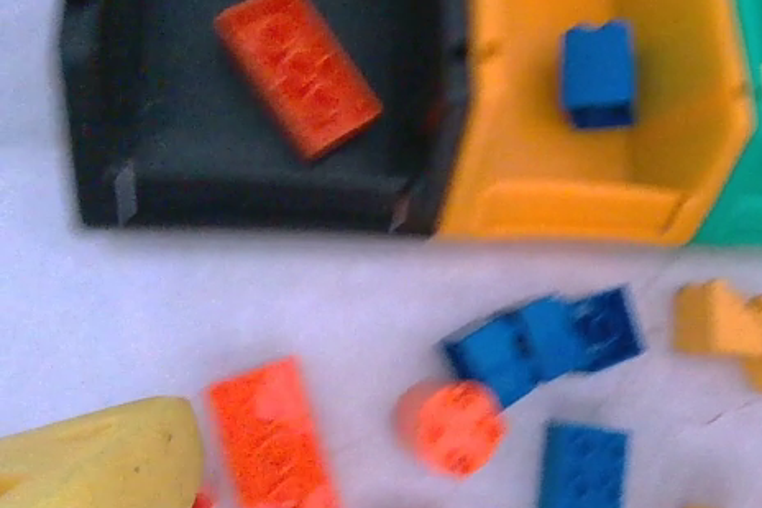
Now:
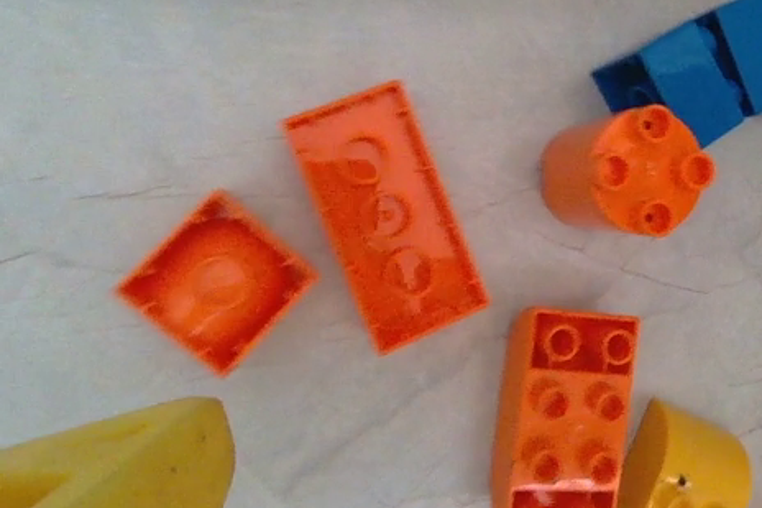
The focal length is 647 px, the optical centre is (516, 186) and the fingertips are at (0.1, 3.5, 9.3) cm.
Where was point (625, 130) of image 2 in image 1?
[442, 401]
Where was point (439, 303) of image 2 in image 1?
out of view
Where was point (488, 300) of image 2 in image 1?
out of view
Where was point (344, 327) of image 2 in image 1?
out of view
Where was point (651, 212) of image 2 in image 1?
[460, 459]
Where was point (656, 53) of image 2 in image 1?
[474, 340]
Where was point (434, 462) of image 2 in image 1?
out of view
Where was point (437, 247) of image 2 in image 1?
[309, 479]
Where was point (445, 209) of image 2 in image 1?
[318, 449]
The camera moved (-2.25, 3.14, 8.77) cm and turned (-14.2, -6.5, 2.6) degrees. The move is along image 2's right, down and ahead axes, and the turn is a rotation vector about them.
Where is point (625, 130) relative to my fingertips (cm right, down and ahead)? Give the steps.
Same point in image 1: (442, 401)
Lens distortion: small
Without the rotation = (442, 401) rotated by (14.2, 6.5, -2.6) degrees = (524, 234)
Parallax in y = 234 - 130 = 104 px
Pixels from centre = 234 - 186 = 48 px
Depth = (focal length * move down - pixels from centre * move ahead) / parallax = (647 * 3.14 - 48 * 8.77) / 104 = (2031.58 - 420.96) / 104 = 1610.62 / 104 = 15.5 cm
Right of the camera = (x - centre x) * depth / focal length = (625 - 516) * 15.5 / 647 = 2.6 cm
Down from the camera = (y - centre y) * depth / focal length = (130 - 186) * 15.5 / 647 = -1.3 cm
Offset = (right, down, depth) - fingertips = (2.6, -1.3, 15.5) - (0.1, 3.5, 9.3) = (2.5, -4.8, 6.2) cm
Would the fingertips close on that exact spot? no
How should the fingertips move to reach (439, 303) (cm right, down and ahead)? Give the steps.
Same point in image 1: out of view, so can't triangulate
Depth ~ 17.0 cm
Right of the camera = (x - centre x) * depth / focal length = (439 - 516) * 17.0 / 647 = -2.0 cm
Down from the camera = (y - centre y) * depth / focal length = (303 - 186) * 17.0 / 647 = 3.1 cm
Offset = (right, down, depth) - fingertips = (-2.0, 3.1, 17.0) - (0.1, 3.5, 9.3) = (-2.1, -0.4, 7.7) cm
Would the fingertips close on that exact spot? no
